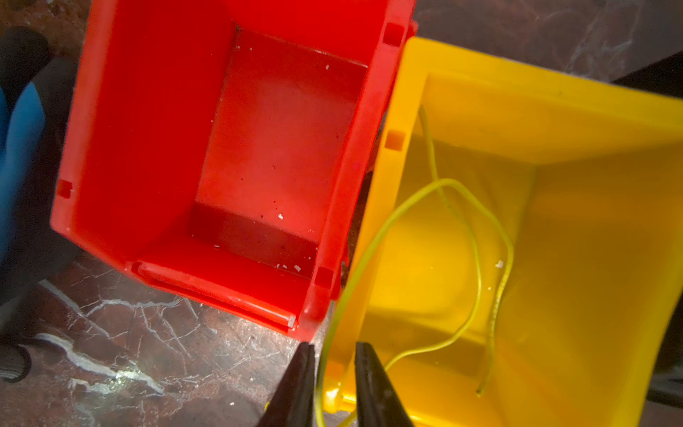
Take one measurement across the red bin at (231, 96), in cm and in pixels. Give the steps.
Real size ≈ 12.0 cm
Edge pixels: (75, 87), (364, 171)
Size in the image = sqrt((364 - 75)^2 + (171 - 87)^2) = 301 px
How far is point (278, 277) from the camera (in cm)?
16.6
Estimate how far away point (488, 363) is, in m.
0.159
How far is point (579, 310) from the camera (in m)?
0.109
